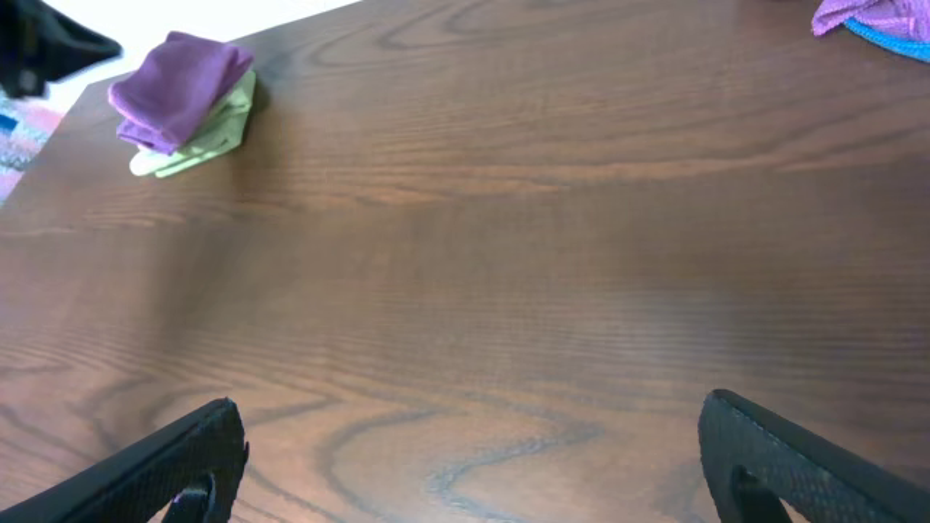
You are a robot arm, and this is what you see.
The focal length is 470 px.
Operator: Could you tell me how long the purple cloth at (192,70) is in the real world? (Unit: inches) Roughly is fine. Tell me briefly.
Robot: About 6 inches, I think.
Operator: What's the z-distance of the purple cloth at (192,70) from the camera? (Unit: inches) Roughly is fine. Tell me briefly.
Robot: Maybe 22 inches.
